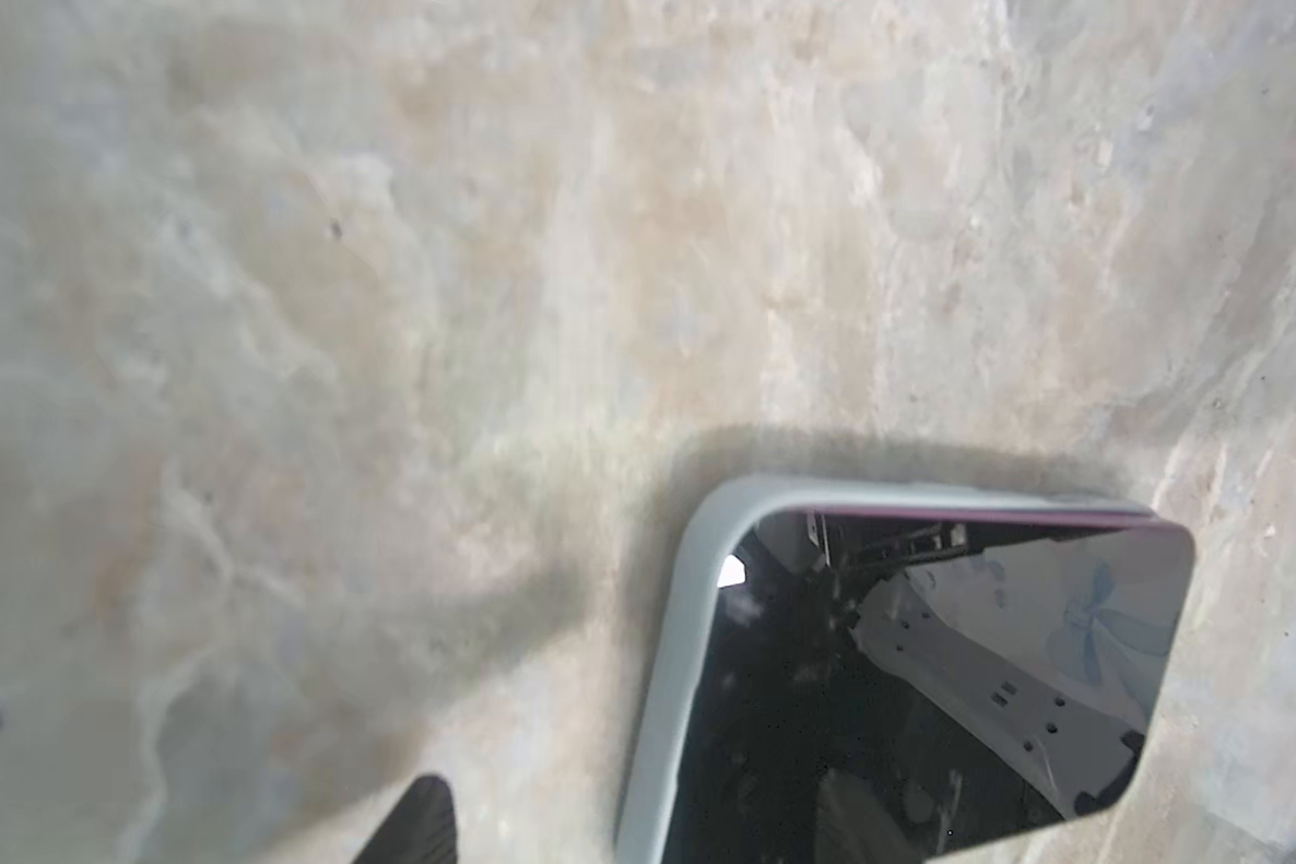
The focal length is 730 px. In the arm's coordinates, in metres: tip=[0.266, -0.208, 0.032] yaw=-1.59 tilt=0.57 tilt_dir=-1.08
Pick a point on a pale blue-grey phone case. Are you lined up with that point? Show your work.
Pale blue-grey phone case: at (655, 708)
Spot straight below the gripper: (554, 712)
Error right in the picture ≈ 0.017 m
Error up in the picture ≈ -0.003 m
Picture right, in the arm's axes = (cos(yaw), sin(yaw)) = (cos(-1.59), sin(-1.59)) = (-0.019, -1.000)
Picture up, in the arm's axes = (-sin(yaw), cos(yaw)) = (1.000, -0.019)
Move = error right × picture right + error up × picture up = 0.017 × (-0.019, -1.000) + (-0.003) × (1.000, -0.019) = (-0.003, -0.017) m
New position = tip + move = (0.266, -0.208) + (-0.003, -0.017) = (0.263, -0.225) m
Distance to move = √((-0.003)² + (-0.017)²) = 0.017 m
Lined up (within 0.02 m)? 0.017 < 0.02, so yes
